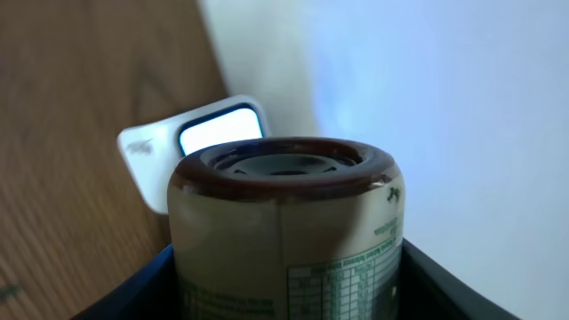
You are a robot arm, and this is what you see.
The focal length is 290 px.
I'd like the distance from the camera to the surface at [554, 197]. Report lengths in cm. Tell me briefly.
The range from the camera to the surface at [554, 197] is 22.0 centimeters.

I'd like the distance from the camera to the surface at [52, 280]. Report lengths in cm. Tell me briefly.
The range from the camera to the surface at [52, 280] is 23.4 centimeters.

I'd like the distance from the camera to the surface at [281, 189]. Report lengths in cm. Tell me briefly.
The range from the camera to the surface at [281, 189] is 6.1 centimeters.

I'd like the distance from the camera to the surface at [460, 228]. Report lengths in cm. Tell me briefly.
The range from the camera to the surface at [460, 228] is 27.0 centimeters.

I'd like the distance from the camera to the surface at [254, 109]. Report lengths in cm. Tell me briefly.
The range from the camera to the surface at [254, 109] is 28.8 centimeters.

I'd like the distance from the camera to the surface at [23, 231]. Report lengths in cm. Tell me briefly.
The range from the camera to the surface at [23, 231] is 22.0 centimeters.

